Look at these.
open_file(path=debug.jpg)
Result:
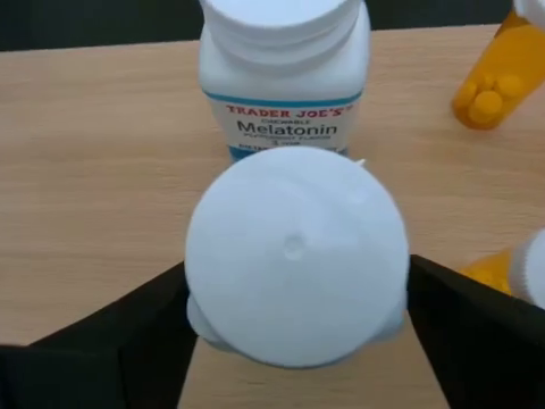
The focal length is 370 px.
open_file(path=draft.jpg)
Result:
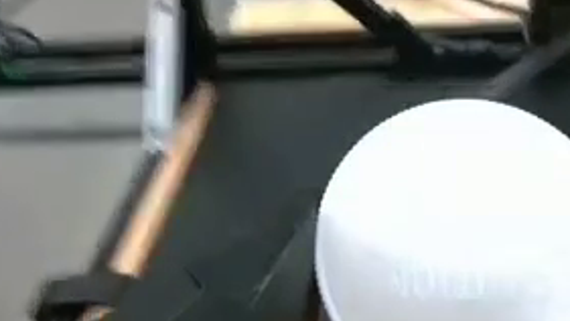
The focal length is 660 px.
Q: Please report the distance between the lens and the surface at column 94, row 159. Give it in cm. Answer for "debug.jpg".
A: 16.7 cm
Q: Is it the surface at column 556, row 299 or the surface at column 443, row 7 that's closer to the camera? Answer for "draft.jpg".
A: the surface at column 556, row 299
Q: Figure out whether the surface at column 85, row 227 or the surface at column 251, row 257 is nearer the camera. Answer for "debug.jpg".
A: the surface at column 251, row 257
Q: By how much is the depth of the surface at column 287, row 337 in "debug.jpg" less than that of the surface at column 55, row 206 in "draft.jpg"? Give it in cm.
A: 198.7 cm
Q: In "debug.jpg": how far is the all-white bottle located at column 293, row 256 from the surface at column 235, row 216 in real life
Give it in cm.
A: 1.3 cm
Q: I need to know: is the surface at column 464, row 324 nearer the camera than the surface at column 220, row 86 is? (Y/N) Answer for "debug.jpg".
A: Y
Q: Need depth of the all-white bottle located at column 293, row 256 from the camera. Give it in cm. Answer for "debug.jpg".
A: 6.3 cm
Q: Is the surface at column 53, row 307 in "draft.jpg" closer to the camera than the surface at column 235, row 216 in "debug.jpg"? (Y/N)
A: N
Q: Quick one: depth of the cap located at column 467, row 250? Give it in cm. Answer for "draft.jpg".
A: 9.1 cm
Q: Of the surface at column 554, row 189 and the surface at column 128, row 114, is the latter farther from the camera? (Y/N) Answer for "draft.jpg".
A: Y
